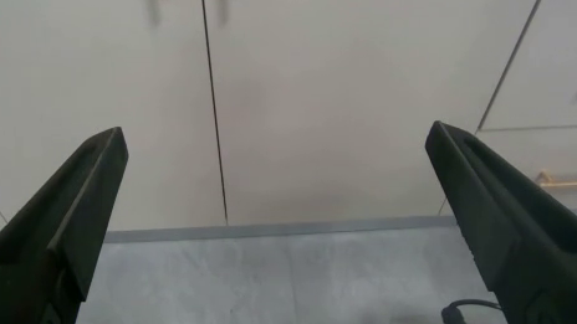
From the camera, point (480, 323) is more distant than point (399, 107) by 16.2 cm.
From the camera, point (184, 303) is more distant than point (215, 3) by 28.6 cm.
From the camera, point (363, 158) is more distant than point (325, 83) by 11.0 cm.
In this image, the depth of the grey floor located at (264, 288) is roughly 77.5 cm.
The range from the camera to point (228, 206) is 71.3 cm.
